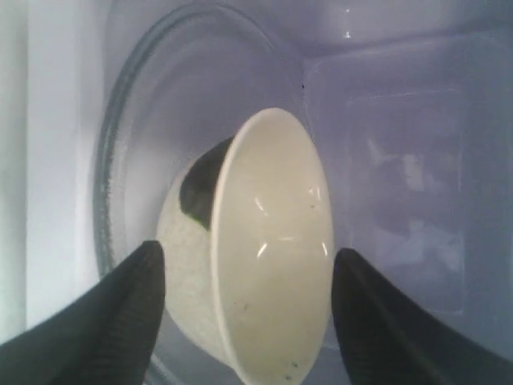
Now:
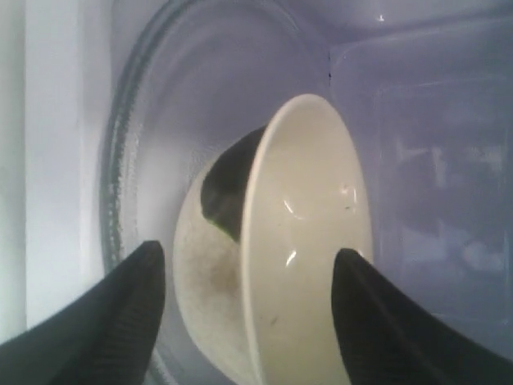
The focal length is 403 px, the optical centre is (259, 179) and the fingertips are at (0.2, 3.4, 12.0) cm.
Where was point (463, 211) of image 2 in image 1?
[430, 213]
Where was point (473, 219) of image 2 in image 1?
[439, 221]
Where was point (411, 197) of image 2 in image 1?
[383, 200]
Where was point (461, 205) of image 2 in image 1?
[428, 207]
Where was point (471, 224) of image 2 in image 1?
[438, 226]
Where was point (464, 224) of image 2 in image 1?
[431, 225]
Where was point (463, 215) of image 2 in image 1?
[430, 216]
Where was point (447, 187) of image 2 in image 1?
[415, 192]
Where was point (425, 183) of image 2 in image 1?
[394, 187]
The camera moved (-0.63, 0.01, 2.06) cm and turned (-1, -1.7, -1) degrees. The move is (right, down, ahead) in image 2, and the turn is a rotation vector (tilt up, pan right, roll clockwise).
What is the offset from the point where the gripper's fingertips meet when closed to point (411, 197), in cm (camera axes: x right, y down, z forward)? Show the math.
Match in image 1: (383, 200)
Lens distortion: small
With the camera's turn undone = (383, 200) rotated by (1, 1.7, 1) degrees = (396, 195)
Shift in x = 396 - 411 = -15 px
Pixels from centre = 396 - 259 = 137 px
Depth = (focal length · move right - pixels from centre · move ahead) / shift = (403 · (-0.63) - 137 · 2.06) / (-15) = (-253.89 - 282.22) / (-15) = -536.11 / (-15) = 35.7 cm
Right of the camera = (x - centre x) · depth / focal length = (411 - 259) · 35.7 / 403 = 13.5 cm
Down from the camera = (y - centre y) · depth / focal length = (197 - 179) · 35.7 / 403 = 1.6 cm
From the fingertips = (right, down, depth) - fingertips = (13.5, 1.6, 35.7) - (0.2, 3.4, 12.0) = (13.3, -1.8, 23.7) cm
Between the fingers? no
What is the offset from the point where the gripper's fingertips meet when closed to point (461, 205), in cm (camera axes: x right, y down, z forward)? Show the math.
Match in image 1: (428, 207)
Lens distortion: small
With the camera's turn undone = (428, 207) rotated by (1, 1.7, 1) degrees = (442, 203)
Shift in x = 442 - 461 = -19 px
Pixels from centre = 442 - 259 = 183 px
Depth = (focal length · move right - pixels from centre · move ahead) / shift = (403 · (-0.63) - 183 · 2.06) / (-19) = (-253.89 - 376.98) / (-19) = -630.87 / (-19) = 33.2 cm
Right of the camera = (x - centre x) · depth / focal length = (461 - 259) · 33.2 / 403 = 16.6 cm
Down from the camera = (y - centre y) · depth / focal length = (205 - 179) · 33.2 / 403 = 2.1 cm
From the fingertips = (right, down, depth) - fingertips = (16.6, 2.1, 33.2) - (0.2, 3.4, 12.0) = (16.4, -1.3, 21.2) cm
Between the fingers? no
